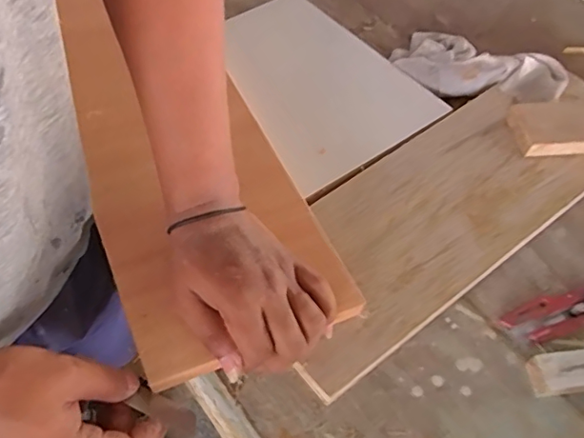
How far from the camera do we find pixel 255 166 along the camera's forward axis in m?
0.458

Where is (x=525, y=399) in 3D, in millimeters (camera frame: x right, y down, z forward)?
(167, 132, 405)

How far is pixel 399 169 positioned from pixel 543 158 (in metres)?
0.130

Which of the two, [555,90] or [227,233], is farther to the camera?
[555,90]

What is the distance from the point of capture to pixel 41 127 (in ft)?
0.943

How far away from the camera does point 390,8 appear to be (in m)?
0.663

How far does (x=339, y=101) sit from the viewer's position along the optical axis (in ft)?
1.802

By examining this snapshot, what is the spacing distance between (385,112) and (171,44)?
0.899 feet

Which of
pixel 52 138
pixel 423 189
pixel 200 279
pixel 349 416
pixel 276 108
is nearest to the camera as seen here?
pixel 52 138

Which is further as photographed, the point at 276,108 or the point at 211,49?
the point at 276,108

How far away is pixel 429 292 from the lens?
1.373ft

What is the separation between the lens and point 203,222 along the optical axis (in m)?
0.355

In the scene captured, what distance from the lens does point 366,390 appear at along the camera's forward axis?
391 mm

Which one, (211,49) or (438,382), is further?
(438,382)

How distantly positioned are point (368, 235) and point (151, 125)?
20.4 centimetres

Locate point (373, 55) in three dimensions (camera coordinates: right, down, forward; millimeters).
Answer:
(84, -172, 584)

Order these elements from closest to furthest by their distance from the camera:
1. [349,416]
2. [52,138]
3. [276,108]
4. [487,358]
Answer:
[52,138] → [349,416] → [487,358] → [276,108]

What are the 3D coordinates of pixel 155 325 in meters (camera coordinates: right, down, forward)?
(-0.095, 0.074, 0.356)

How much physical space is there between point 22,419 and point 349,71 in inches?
17.56

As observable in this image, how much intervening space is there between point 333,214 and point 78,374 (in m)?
0.249

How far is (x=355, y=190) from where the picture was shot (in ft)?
1.558

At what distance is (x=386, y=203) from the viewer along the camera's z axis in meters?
0.468

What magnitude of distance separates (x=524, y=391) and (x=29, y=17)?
1.324ft
